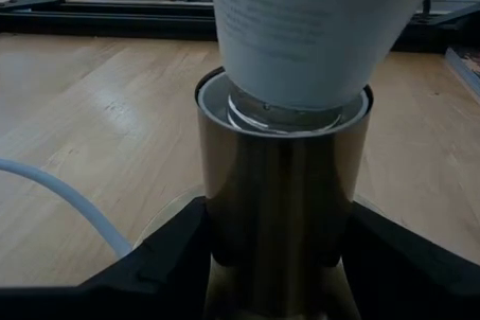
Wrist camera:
How far vertically does the socket seen at (282, 200) sit from the gripper's forward line, in the gripper's own frame? Roughly is fine. Answer: up 0.02 metres
